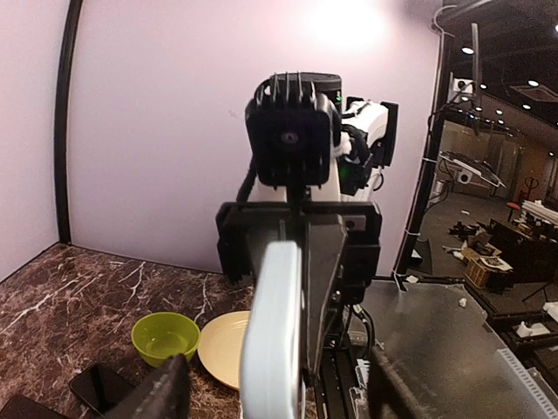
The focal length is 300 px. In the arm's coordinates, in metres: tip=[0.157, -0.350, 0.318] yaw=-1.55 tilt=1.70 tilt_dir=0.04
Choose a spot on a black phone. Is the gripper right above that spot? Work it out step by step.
Black phone: at (99, 388)
Spot straight below the gripper: below the picture
Gap right in the picture ≈ -0.222 m
Gap up in the picture ≈ 0.170 m
Picture right, in the arm's axes = (cos(yaw), sin(yaw)) = (cos(-1.55), sin(-1.55)) = (0.021, -1.000)
Picture up, in the arm's axes = (-sin(yaw), cos(yaw)) = (1.000, 0.021)
Move = gap right × picture right + gap up × picture up = -0.222 × (0.021, -1.000) + 0.170 × (1.000, 0.021) = (0.165, 0.226) m
Target = tip + move = (0.157, -0.350) + (0.165, 0.226) = (0.322, -0.124) m
Length of the move = √(0.165² + 0.226²) = 0.280 m
Lined up (within 0.02 m)? 0.280 ≥ 0.02, so no
